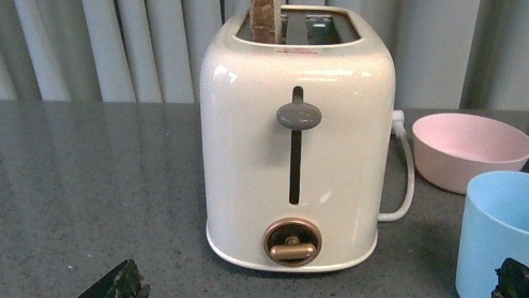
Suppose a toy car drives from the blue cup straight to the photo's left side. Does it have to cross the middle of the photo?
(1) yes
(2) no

1

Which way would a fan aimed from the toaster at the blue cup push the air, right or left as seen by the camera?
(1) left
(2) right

2

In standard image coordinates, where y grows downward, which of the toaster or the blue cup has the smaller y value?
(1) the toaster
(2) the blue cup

1

